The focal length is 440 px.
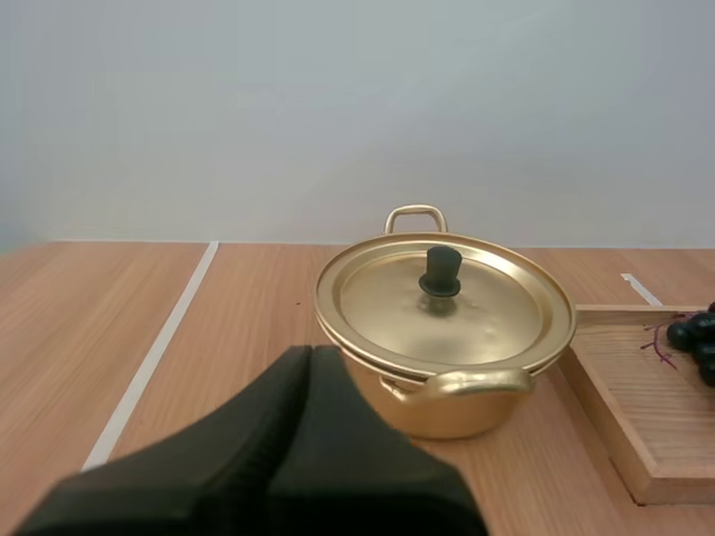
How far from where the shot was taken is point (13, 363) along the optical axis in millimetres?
321

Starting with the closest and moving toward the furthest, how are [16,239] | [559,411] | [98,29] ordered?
[559,411]
[98,29]
[16,239]

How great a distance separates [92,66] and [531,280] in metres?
0.426

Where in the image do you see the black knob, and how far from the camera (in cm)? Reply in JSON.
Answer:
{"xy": [441, 271], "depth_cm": 27.8}

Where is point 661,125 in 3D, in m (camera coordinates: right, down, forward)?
(0.304, -0.145, 0.441)

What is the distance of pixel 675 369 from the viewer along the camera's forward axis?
0.326m

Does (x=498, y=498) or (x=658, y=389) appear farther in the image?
(x=658, y=389)

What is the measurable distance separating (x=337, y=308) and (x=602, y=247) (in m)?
0.384

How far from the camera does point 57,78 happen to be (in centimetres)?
39.9

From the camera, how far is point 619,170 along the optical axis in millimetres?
465

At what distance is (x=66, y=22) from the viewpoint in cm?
37.7

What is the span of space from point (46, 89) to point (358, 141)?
29.7 centimetres

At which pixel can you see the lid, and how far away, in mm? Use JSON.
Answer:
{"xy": [491, 318], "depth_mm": 270}

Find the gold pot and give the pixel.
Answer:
[446,409]

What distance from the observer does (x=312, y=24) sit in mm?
385

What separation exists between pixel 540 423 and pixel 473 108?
0.971ft

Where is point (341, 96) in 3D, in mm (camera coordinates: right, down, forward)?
(-23, -164, 418)

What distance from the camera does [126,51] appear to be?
1.279ft

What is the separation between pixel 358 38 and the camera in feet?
1.286

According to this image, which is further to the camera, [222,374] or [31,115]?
[31,115]
